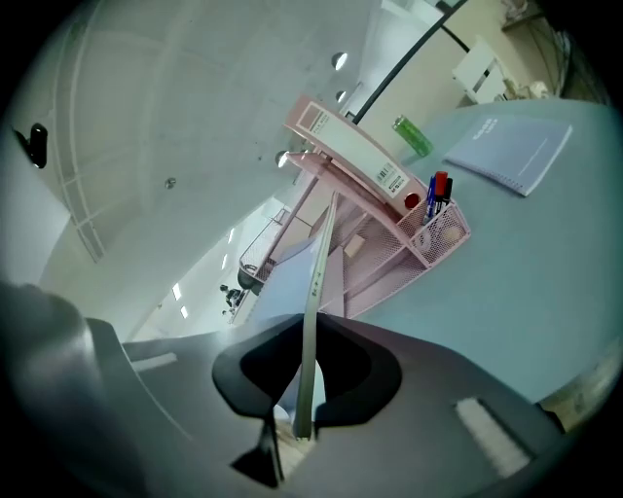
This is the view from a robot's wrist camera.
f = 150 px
- Camera-to-organizer at (410, 247) range?
1. 10 cm
2. 19 cm
- 2
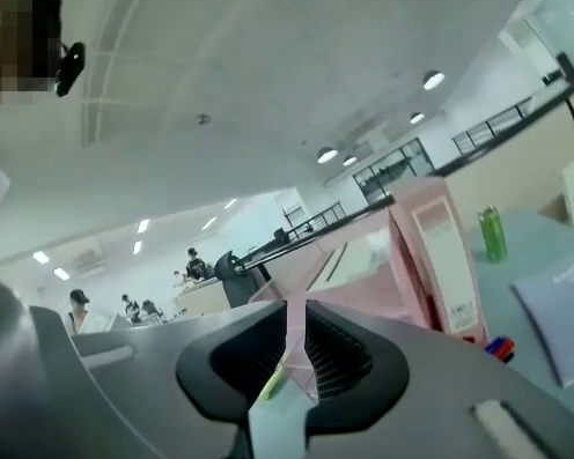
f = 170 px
- Camera-to-organizer at (435, 251) range?
1. 125 cm
2. 32 cm
3. 64 cm
4. 17 cm
- 4
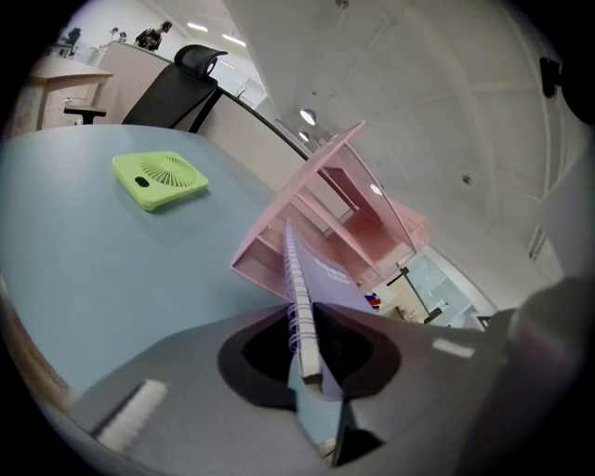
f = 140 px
- Camera-to-spot at pixel (184, 227) range?
1. 19 cm
2. 67 cm
3. 36 cm
4. 127 cm
- 1
